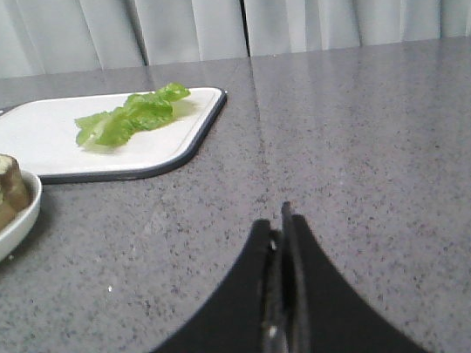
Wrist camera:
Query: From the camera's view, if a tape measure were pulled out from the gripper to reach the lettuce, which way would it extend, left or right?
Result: Left
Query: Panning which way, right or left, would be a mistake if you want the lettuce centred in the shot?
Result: Right
